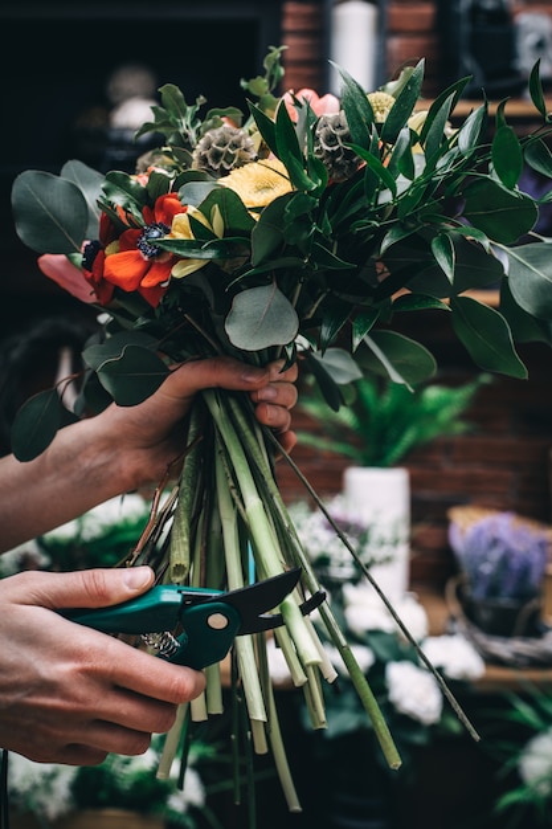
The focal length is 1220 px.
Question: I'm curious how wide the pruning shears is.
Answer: 6cm.

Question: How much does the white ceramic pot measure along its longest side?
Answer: 17cm.

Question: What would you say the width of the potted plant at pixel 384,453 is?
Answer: 28cm.

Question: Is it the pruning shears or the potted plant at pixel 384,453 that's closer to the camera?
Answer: The pruning shears.

